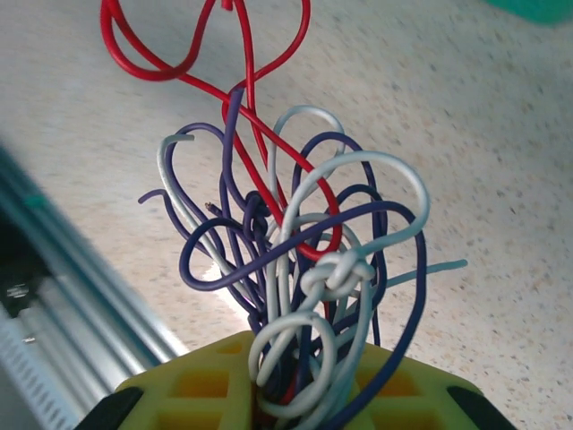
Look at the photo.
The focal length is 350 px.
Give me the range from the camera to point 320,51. Around 261 millimetres
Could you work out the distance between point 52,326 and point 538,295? Around 413 millimetres
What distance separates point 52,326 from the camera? Around 348 millimetres
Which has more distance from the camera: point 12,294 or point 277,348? Point 12,294
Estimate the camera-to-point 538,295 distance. Around 198 millimetres
